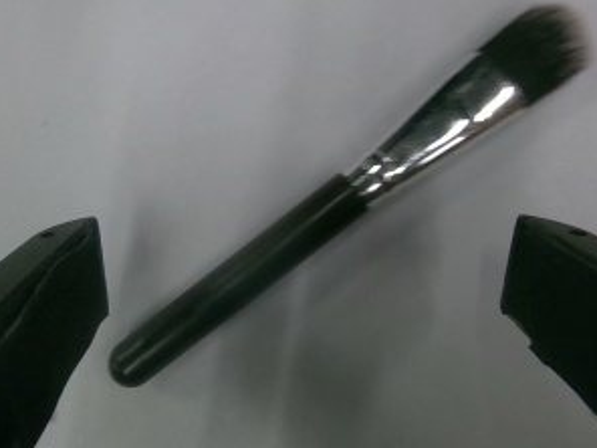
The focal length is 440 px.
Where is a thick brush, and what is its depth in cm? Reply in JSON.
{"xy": [335, 200], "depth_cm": 10.4}
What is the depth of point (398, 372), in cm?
11.4
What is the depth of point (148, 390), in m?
0.116
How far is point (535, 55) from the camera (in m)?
0.102
